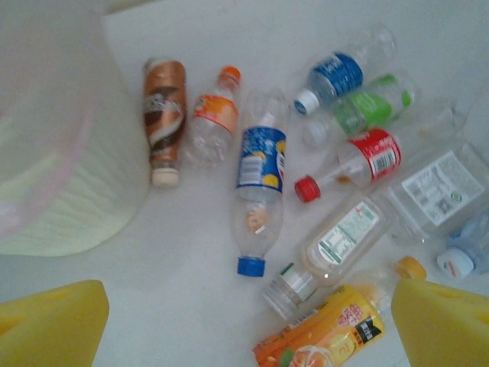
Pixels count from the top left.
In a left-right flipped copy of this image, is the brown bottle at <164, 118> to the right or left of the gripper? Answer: right
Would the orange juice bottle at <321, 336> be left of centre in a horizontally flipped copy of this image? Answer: yes
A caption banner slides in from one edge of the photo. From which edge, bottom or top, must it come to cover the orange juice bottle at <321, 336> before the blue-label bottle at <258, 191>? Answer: bottom
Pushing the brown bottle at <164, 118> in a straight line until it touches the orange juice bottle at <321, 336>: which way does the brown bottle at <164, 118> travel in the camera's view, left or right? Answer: right
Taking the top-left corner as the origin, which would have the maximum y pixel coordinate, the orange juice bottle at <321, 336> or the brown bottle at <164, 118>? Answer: the orange juice bottle
